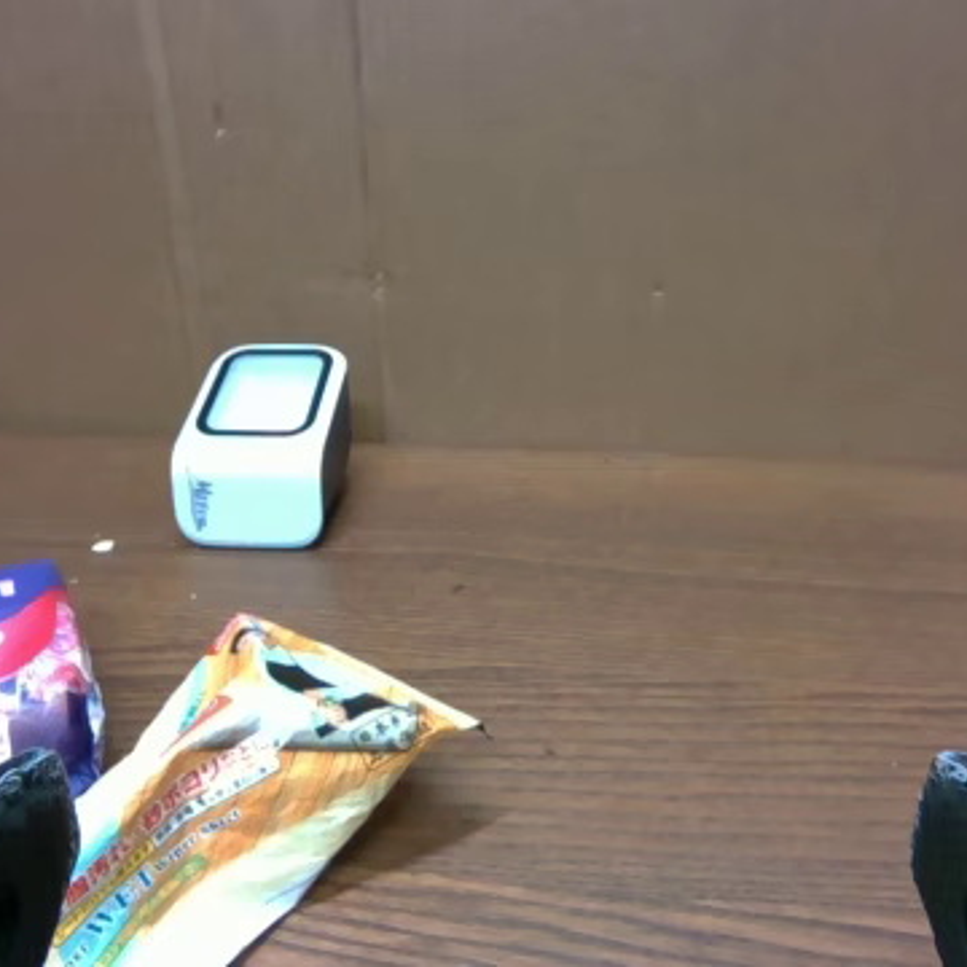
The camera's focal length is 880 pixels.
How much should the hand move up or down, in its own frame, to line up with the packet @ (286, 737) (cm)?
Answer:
down: 13.1 cm
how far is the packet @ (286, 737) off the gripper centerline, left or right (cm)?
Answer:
left: 7.0 cm
